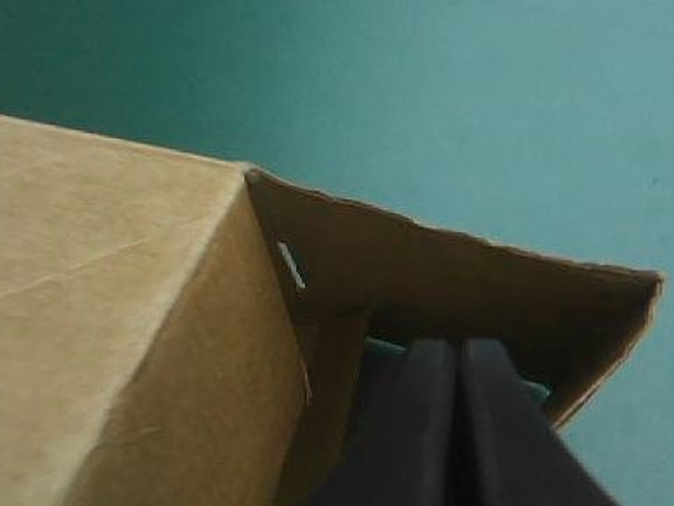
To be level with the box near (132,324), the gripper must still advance 5.4 cm.
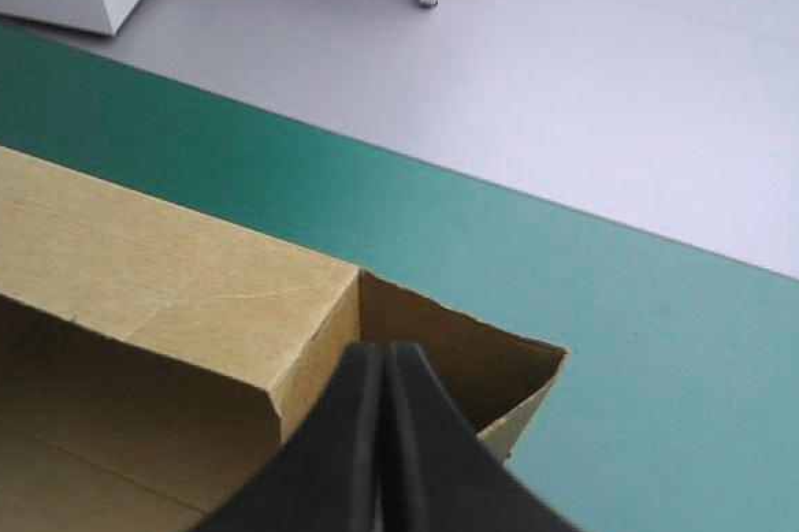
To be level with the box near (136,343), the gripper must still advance 14.4 cm.
